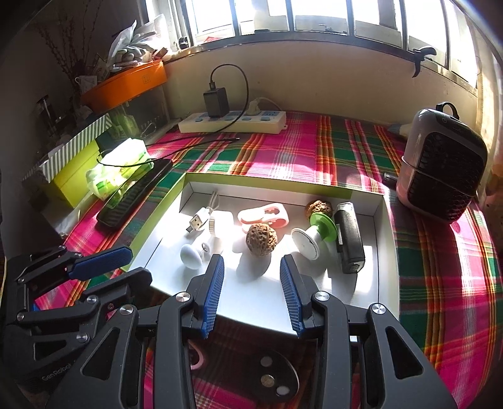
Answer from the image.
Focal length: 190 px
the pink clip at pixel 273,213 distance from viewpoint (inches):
8
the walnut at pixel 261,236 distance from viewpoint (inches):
7
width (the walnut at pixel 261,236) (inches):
1
